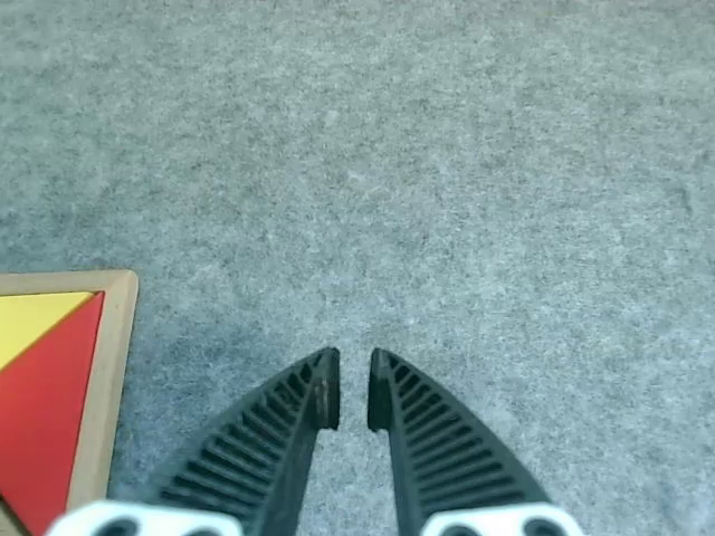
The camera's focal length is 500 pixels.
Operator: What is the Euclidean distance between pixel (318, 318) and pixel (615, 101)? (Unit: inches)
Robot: 7.5
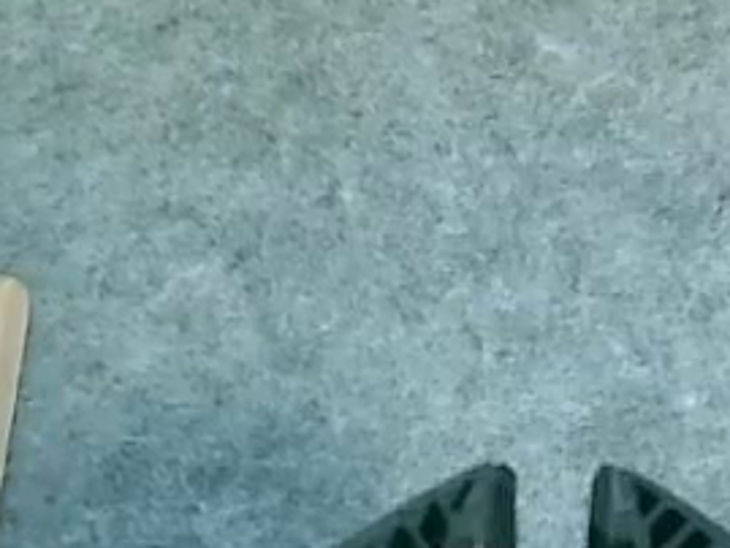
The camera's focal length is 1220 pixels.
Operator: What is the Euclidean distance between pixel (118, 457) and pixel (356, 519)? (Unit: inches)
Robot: 1.7
